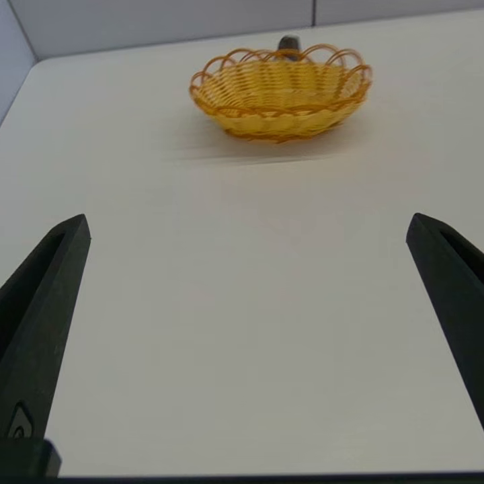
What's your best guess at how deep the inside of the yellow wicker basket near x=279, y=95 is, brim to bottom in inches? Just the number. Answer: 1.6
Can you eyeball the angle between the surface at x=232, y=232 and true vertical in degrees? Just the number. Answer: 90
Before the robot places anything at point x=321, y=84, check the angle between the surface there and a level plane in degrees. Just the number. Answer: 52
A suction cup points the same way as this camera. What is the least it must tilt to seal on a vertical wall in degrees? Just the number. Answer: 51
